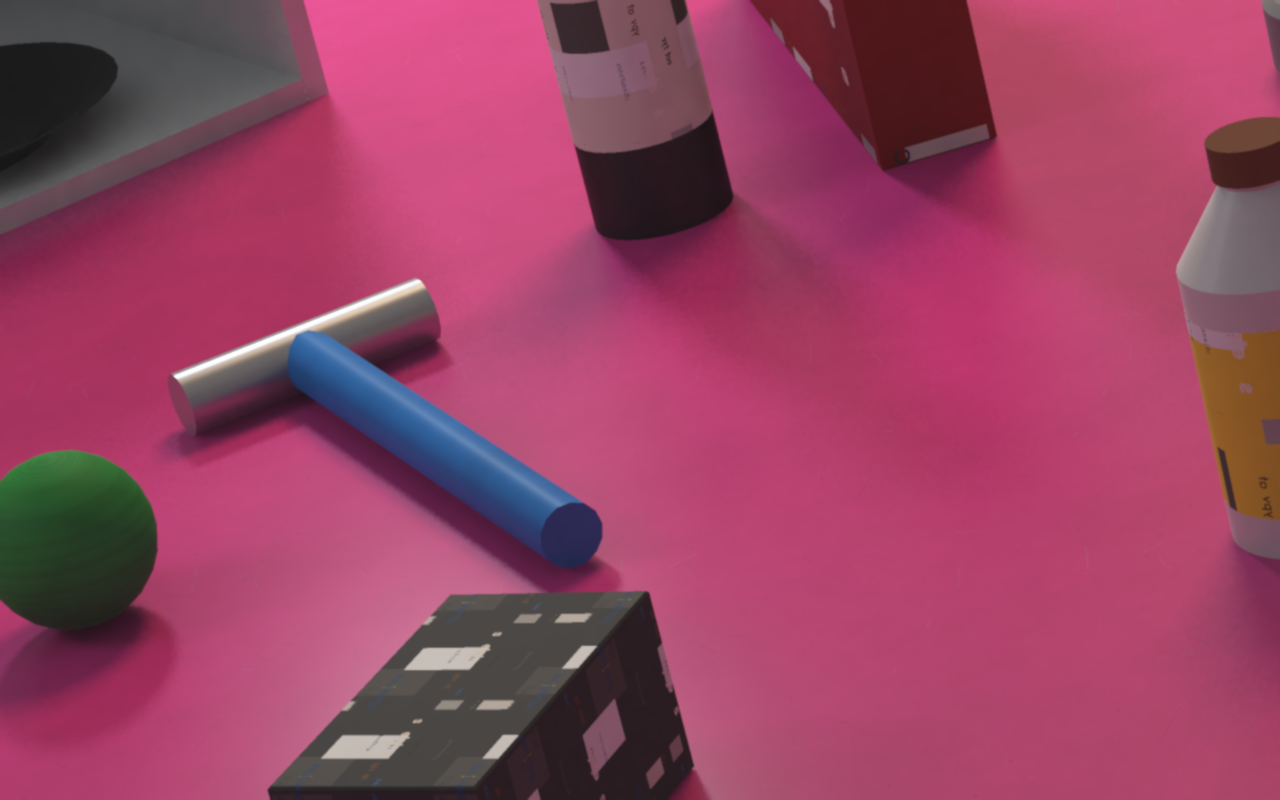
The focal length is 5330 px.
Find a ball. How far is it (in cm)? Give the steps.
Location: (73, 540)
Opposite edges: (79, 451), (79, 628)
Span in the image = 628 - 451 = 177 px
Real span ≈ 6.5 cm
Distance from the camera = focal length · real span / span in the image = 5330 · 6.5 / 177 = 195.7 cm
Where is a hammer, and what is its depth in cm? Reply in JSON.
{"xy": [388, 413], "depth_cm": 204.9}
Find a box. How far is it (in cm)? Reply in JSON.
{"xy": [509, 708], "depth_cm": 167.4}
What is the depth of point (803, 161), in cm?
226.6
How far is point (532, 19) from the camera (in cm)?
253.4
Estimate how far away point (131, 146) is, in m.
2.46
